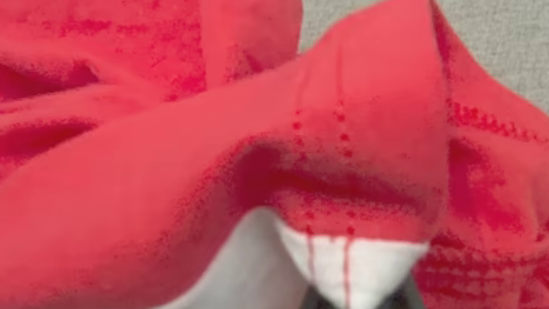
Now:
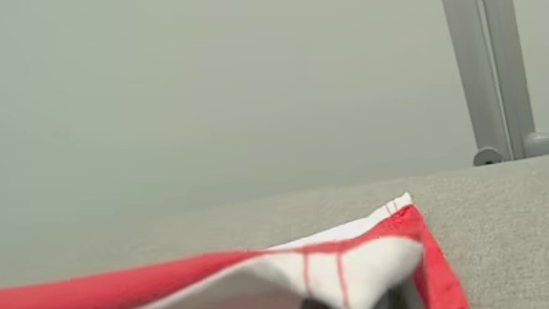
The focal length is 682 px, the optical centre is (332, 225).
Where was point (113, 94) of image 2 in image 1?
out of view
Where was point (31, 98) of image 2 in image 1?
out of view
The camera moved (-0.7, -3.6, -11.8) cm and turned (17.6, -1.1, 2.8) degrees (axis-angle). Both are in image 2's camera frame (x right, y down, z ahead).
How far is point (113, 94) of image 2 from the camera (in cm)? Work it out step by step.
Match in image 1: out of view, so can't triangulate
Depth ≈ 92.7 cm
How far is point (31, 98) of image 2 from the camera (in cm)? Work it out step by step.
Match in image 1: out of view, so can't triangulate
Depth ≈ 96.5 cm
